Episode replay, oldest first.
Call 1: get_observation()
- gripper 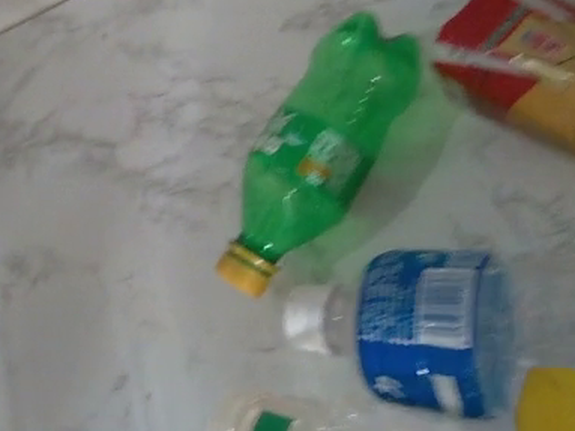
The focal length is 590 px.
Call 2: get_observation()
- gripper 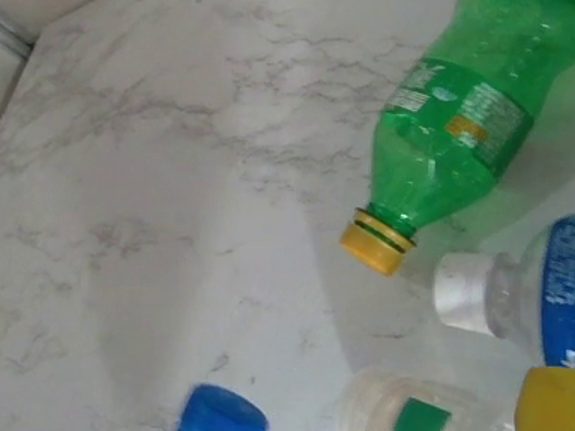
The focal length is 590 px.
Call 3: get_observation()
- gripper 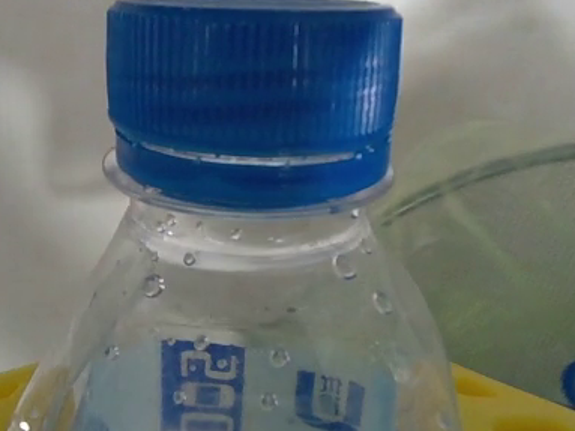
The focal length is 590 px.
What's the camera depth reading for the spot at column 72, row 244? 0.400 m
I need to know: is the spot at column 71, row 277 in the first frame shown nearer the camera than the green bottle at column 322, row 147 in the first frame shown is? no
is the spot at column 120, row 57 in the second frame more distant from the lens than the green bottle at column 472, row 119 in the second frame yes
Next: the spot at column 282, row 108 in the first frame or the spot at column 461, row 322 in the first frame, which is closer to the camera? the spot at column 461, row 322 in the first frame
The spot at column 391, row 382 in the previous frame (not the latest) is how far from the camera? 0.258 m
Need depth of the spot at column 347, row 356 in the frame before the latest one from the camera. 0.303 m
